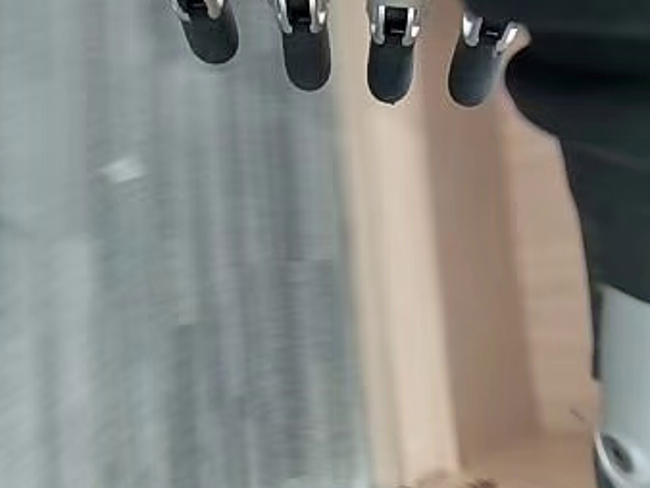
Depth-wise, point column 137, row 127 exceeds point column 29, row 281 by 9.5 cm.
The segment joining point column 29, row 281 and point column 104, row 471 has a length of 20.1 cm.
Between point column 397, row 70 and point column 104, row 471, the one that lies farther from the camera is point column 104, row 471.
Between point column 195, row 312 and point column 39, row 316, the one more in the foreground is point column 39, row 316.
